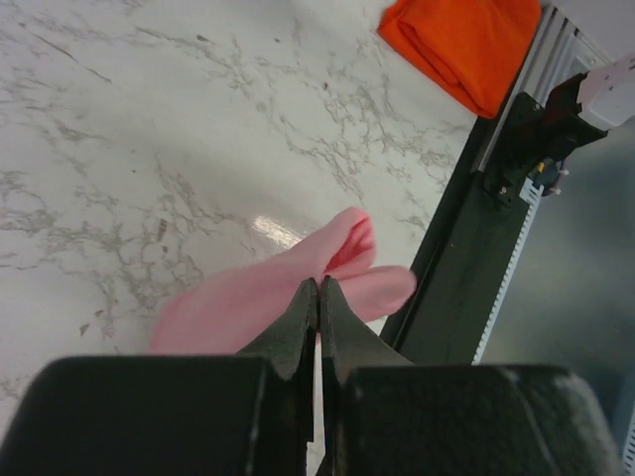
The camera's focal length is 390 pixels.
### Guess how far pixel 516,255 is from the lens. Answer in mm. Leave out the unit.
606

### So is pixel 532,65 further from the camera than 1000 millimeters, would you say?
Nope

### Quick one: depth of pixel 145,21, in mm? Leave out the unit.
449

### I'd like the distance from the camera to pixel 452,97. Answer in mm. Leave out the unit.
600

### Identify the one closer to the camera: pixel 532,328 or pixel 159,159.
pixel 159,159

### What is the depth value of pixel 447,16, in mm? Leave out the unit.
578

